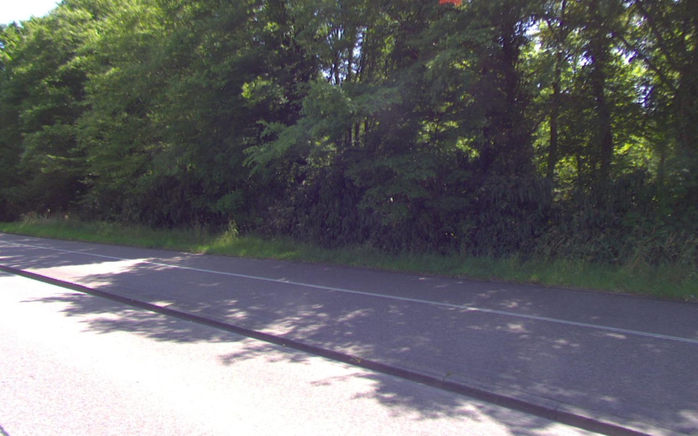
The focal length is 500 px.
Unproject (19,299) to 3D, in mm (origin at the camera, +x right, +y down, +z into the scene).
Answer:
(-5933, 1432, 9015)

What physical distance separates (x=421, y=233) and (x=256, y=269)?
4.27 metres

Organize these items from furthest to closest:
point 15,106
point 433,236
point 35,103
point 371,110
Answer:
point 15,106 → point 35,103 → point 433,236 → point 371,110

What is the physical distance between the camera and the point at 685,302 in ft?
23.0

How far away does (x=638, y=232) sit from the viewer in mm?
10793

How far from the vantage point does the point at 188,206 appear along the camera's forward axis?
73.5 feet

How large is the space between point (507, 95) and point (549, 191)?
11.5 ft

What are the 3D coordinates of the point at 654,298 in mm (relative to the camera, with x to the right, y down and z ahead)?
(4434, 1134, 7292)

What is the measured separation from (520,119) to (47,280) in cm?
1231

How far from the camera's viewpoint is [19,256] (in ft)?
53.1

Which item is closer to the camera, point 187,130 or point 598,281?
point 598,281

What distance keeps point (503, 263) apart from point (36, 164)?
2477 centimetres

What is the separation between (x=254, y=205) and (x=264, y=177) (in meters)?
3.31

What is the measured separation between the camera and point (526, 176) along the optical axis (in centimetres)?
1206

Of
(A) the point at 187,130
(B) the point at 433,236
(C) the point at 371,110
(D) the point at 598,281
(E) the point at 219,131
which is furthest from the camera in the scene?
(A) the point at 187,130

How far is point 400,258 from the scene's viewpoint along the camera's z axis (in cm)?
1228

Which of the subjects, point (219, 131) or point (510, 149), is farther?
point (219, 131)

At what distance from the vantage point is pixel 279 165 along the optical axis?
15.5 meters

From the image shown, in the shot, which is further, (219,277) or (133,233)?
(133,233)

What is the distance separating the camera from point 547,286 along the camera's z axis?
326 inches

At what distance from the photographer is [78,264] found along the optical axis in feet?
45.5

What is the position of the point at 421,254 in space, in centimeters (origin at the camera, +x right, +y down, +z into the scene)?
(184, 91, 1271)

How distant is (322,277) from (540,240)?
5.10 meters
